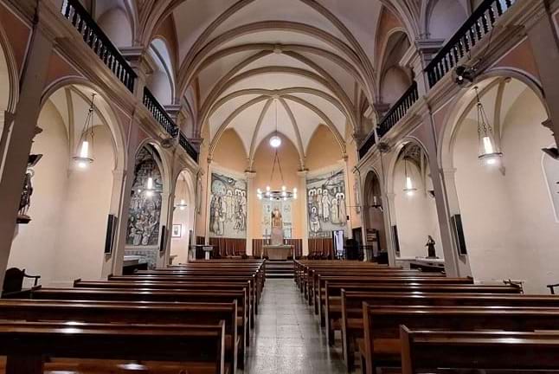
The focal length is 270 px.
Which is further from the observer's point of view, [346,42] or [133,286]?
[346,42]

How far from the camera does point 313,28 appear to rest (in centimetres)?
1016

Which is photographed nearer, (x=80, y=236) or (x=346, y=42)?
(x=80, y=236)

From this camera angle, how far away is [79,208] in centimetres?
695

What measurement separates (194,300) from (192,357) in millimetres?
1386

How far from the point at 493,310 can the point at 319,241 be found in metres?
14.7

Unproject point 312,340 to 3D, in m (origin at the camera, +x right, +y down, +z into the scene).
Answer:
(0.42, 1.95, 3.48)

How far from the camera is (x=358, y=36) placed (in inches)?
385

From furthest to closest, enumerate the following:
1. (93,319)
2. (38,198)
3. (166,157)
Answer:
(166,157) > (38,198) > (93,319)

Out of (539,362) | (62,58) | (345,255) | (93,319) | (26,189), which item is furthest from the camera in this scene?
(345,255)

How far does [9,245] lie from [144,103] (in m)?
5.13

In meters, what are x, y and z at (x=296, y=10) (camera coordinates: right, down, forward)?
(0.60, -6.28, 9.77)

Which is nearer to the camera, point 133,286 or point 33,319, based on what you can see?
point 33,319

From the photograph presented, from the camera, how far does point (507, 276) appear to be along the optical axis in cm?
639

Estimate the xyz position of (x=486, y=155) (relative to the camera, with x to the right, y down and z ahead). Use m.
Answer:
(3.87, -0.59, 5.11)

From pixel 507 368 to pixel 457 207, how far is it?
5.25 meters

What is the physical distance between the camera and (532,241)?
6328mm

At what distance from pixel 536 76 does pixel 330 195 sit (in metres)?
12.9

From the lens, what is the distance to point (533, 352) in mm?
1148

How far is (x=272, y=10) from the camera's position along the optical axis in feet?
32.3

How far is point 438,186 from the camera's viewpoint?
601 cm

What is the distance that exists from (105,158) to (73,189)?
43.5 inches

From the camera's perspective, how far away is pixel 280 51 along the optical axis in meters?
11.8
